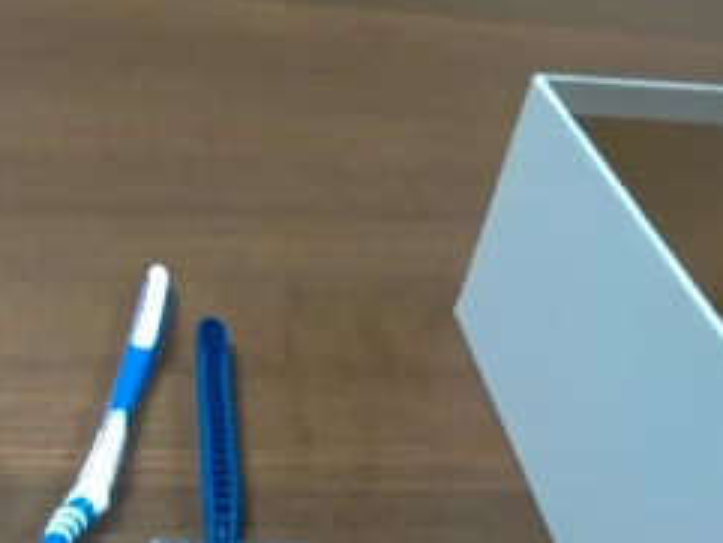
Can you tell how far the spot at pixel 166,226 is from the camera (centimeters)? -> Depth: 40.5 cm.
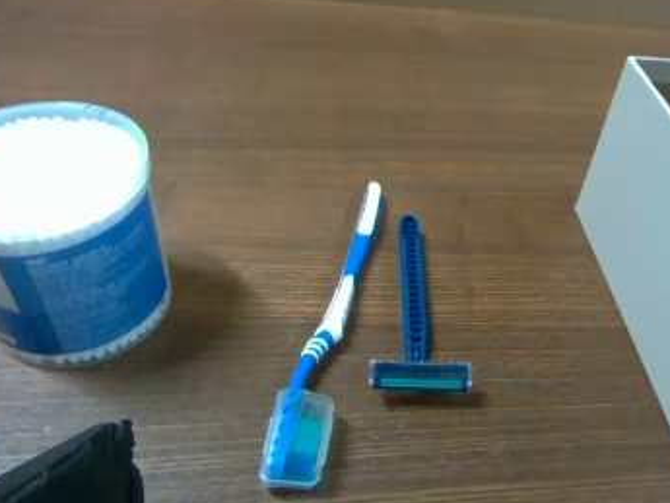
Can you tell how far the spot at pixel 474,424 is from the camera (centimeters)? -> Depth: 26.7 cm.
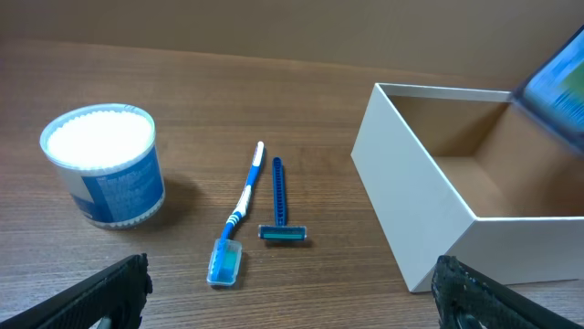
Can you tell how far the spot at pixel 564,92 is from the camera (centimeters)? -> Depth: 22.4 cm.
